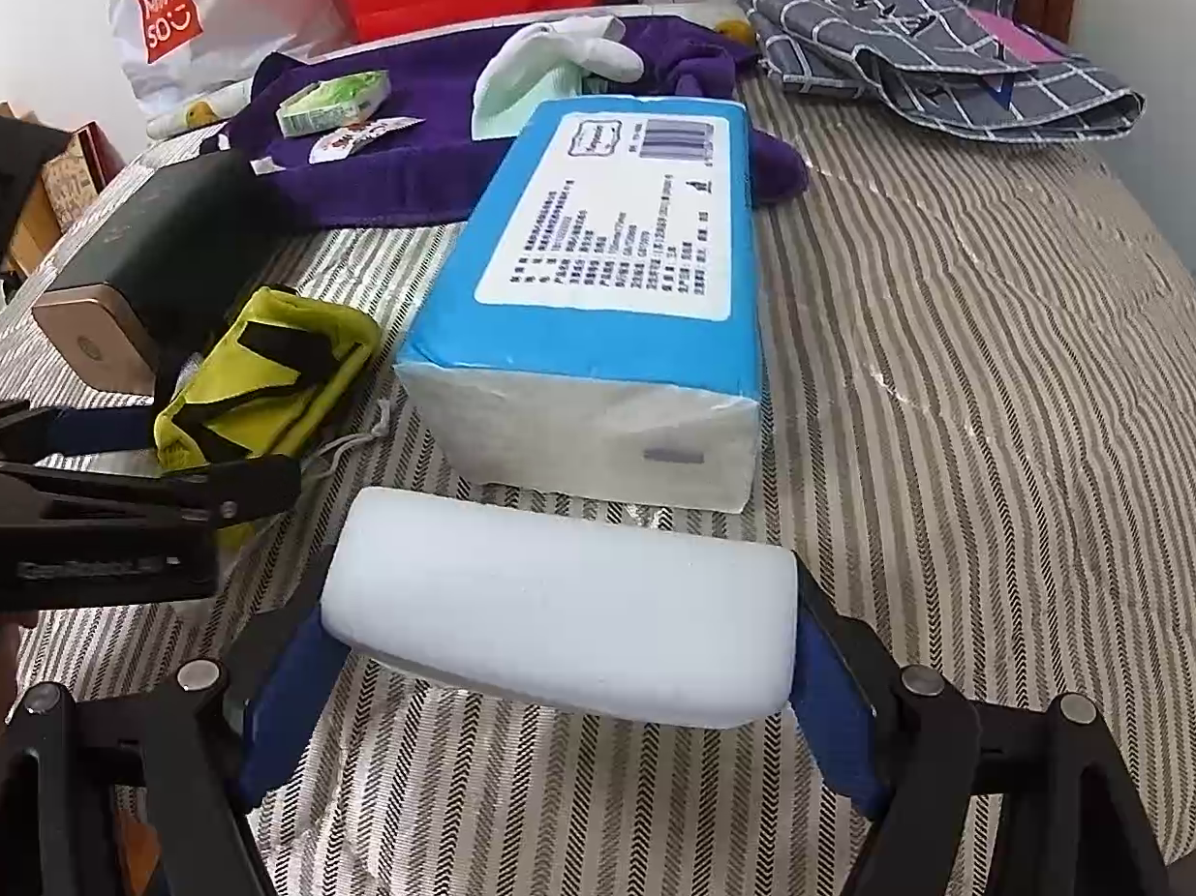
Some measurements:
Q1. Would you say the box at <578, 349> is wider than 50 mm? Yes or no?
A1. yes

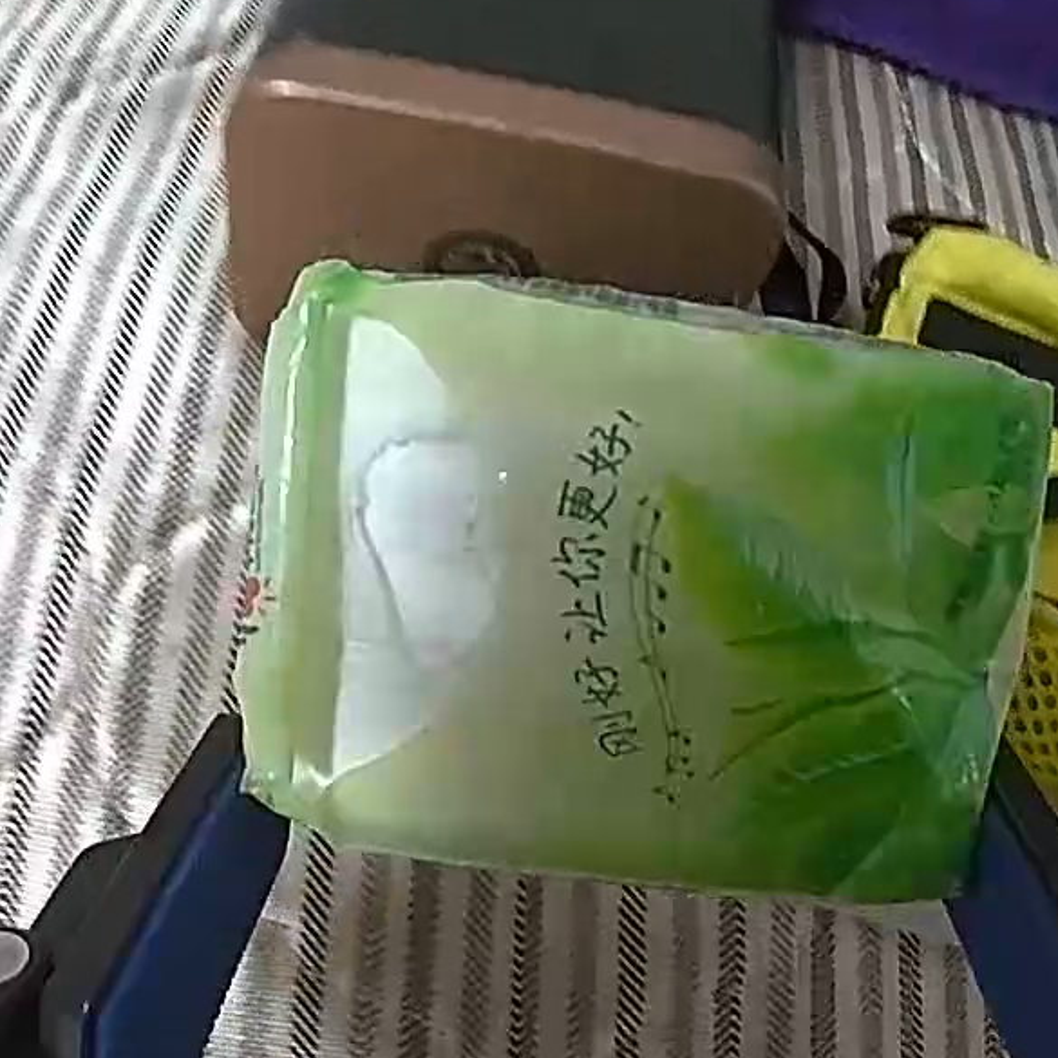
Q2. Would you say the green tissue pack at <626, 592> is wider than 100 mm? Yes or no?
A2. no

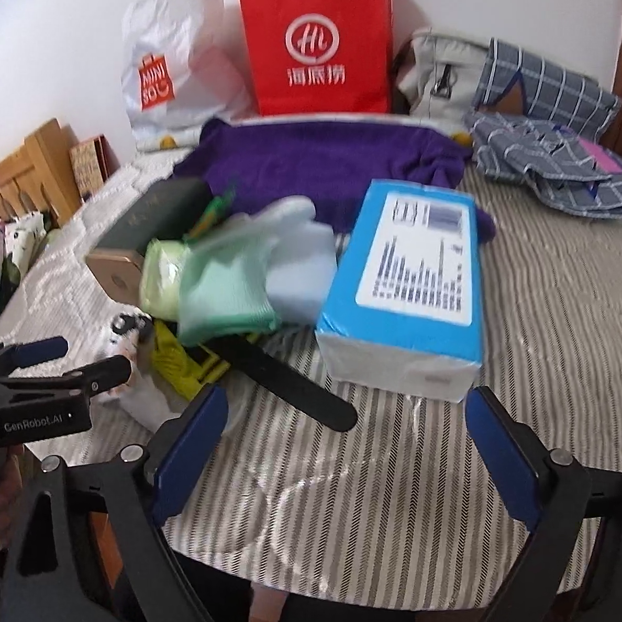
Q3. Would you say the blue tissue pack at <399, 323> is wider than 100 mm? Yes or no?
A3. no

